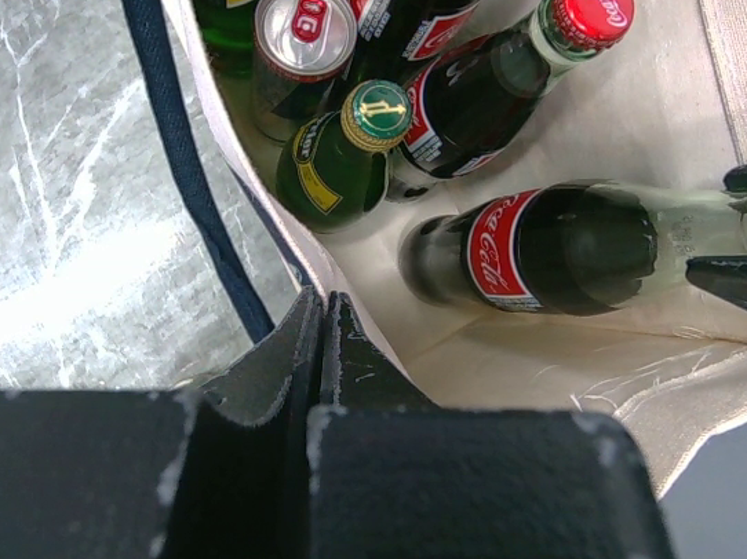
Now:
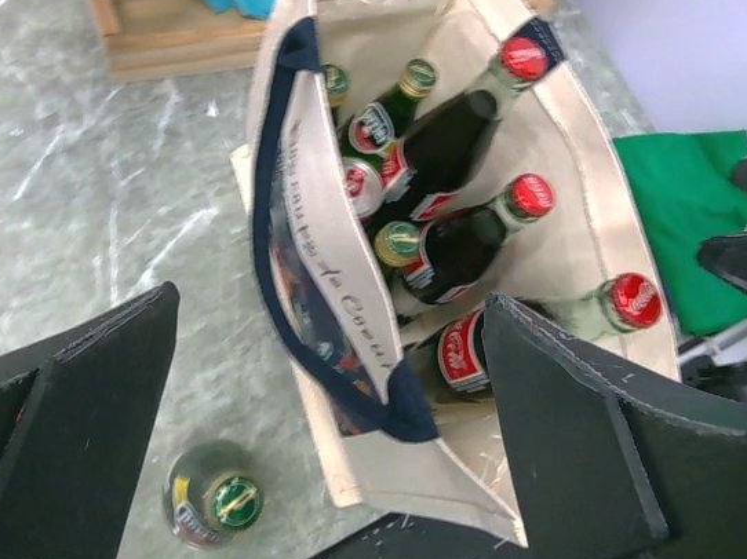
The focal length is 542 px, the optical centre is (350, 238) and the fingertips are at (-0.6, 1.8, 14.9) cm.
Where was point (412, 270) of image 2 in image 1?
[413, 139]
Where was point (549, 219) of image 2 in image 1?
[625, 38]
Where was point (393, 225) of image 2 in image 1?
[364, 88]
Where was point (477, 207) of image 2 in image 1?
[501, 33]
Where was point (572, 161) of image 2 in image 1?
out of view
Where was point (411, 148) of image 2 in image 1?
out of view
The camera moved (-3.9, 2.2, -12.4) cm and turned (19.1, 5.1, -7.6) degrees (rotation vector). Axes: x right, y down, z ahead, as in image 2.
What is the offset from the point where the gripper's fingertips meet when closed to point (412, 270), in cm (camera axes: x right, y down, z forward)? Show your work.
Match in image 1: (413, 139)
Lens distortion: small
Without the rotation = (413, 139) rotated by (-19.1, -5.1, 7.6) degrees = (364, 327)
Disparity in y = 327 - 270 = 57 px
Pixels from centre = 327 - 238 = 89 px
Depth = (focal length × move down - pixels from centre × move ahead) / disparity = (542 × 2.2 - 89 × (-12.4)) / 57 = (1192.4 - (-1103.6)) / 57 = 2296 / 57 = 40.3 cm
Right of the camera = (x - centre x) × depth / focal length = (412 - 350) × 40.3 / 542 = 4.6 cm
Down from the camera = (y - centre y) × depth / focal length = (270 - 238) × 40.3 / 542 = 2.4 cm
Offset = (right, down, depth) - fingertips = (4.6, 2.4, 40.3) - (-0.6, 1.8, 14.9) = (5.2, 0.6, 25.4) cm
If I closed now, would that point be between the fingertips? no
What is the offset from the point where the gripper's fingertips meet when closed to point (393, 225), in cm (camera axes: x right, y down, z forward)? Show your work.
Match in image 1: (364, 88)
Lens distortion: small
Without the rotation = (364, 88) rotated by (-19.1, -5.1, 7.6) degrees = (323, 272)
Disparity in x = 323 - 393 = -70 px
Pixels from centre = 323 - 350 = -27 px
Depth = (focal length × move right - pixels from centre × move ahead) / disparity = (542 × (-3.9) - (-27) × (-12.4)) / (-70) = (-2113.8 - 334.8) / (-70) = -2448.6 / (-70) = 35.0 cm
Right of the camera = (x - centre x) × depth / focal length = (393 - 350) × 35.0 / 542 = 2.8 cm
Down from the camera = (y - centre y) × depth / focal length = (225 - 238) × 35.0 / 542 = -0.8 cm
Offset = (right, down, depth) - fingertips = (2.8, -0.8, 35.0) - (-0.6, 1.8, 14.9) = (3.4, -2.6, 20.1) cm
If I closed now, would that point be between the fingertips? no
